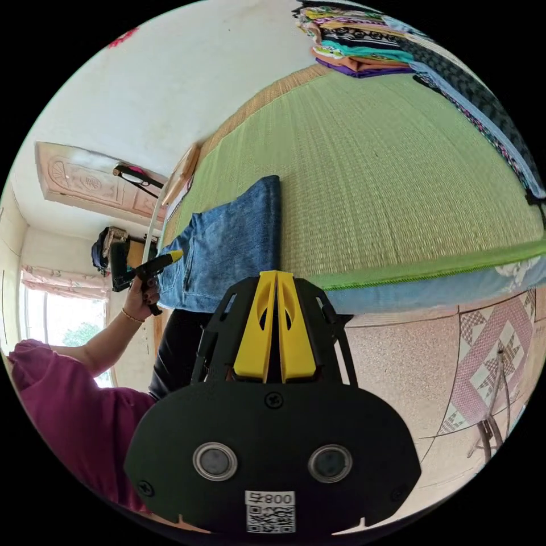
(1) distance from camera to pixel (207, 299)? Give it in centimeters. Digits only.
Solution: 39.5
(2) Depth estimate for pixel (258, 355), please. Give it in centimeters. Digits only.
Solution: 6.5
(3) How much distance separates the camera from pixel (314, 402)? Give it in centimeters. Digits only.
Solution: 4.3
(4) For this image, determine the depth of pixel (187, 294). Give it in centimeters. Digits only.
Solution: 47.5
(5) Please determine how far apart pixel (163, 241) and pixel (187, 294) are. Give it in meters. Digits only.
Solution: 0.757
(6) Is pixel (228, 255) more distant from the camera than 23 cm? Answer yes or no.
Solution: Yes
